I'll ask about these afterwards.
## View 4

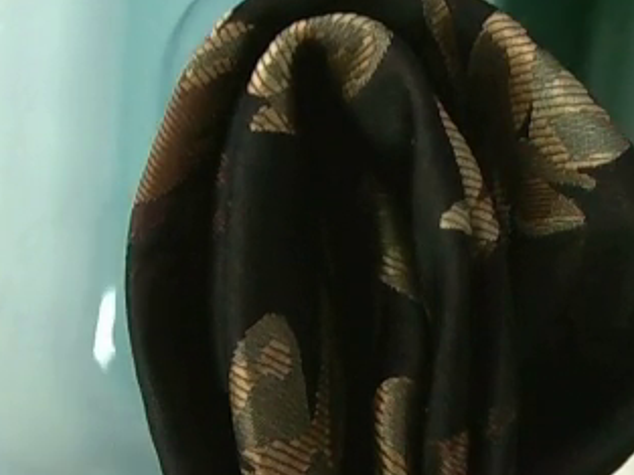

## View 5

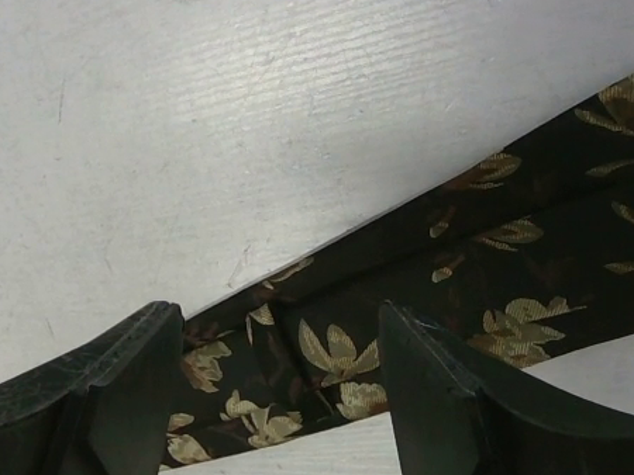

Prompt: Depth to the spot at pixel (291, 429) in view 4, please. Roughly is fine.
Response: 0.08 m.

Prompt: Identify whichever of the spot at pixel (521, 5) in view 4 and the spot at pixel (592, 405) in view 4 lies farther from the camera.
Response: The spot at pixel (521, 5) in view 4.

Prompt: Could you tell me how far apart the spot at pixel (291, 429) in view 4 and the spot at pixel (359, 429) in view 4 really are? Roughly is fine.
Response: 0.01 m.

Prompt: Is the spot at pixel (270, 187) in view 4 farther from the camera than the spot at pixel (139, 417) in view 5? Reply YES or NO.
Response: NO.

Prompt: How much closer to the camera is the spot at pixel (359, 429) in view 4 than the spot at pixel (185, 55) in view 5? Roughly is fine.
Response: 0.11 m.

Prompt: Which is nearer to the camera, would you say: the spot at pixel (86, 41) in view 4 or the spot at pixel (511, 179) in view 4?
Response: The spot at pixel (511, 179) in view 4.

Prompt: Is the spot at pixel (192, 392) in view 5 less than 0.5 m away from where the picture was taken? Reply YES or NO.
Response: YES.

